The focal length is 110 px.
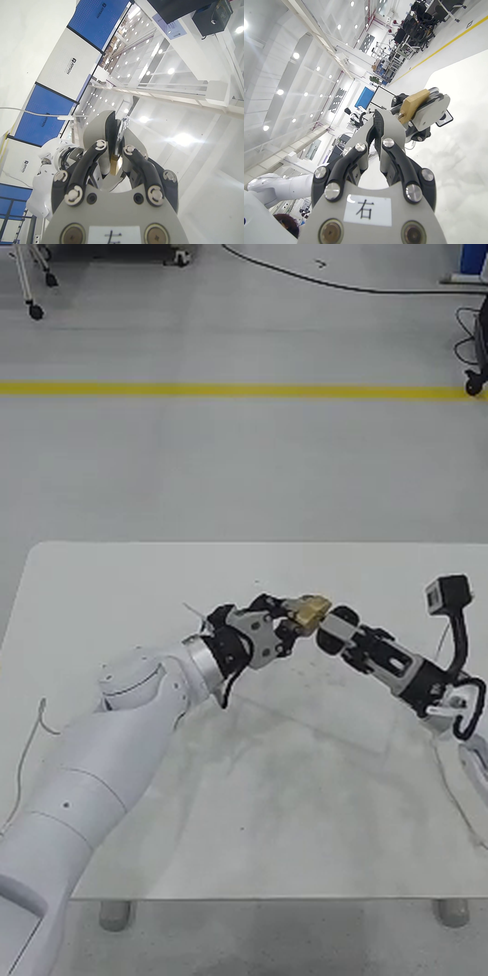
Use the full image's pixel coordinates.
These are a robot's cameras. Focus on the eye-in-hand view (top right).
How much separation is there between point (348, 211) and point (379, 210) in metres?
0.018

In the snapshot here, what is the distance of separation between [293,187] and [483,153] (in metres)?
0.653

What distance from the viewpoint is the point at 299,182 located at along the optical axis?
482 mm

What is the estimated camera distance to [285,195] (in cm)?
47.5

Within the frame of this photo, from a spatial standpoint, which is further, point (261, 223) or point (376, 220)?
point (261, 223)

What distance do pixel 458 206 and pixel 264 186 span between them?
673 mm

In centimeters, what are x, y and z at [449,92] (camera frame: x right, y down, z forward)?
(31.8, -11.0, 39.8)

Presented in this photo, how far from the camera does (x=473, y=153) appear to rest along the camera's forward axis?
23.0 centimetres

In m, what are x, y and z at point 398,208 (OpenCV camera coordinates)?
(0.019, 0.049, 0.063)

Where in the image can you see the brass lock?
(413,104)

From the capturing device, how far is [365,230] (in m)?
0.055

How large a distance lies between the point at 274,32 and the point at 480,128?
15.266 ft

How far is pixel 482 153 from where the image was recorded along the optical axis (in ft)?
0.696

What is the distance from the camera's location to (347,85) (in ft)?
23.396

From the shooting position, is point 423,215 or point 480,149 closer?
point 423,215

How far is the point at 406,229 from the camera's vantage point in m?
0.055

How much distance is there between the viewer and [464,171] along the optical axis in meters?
0.232
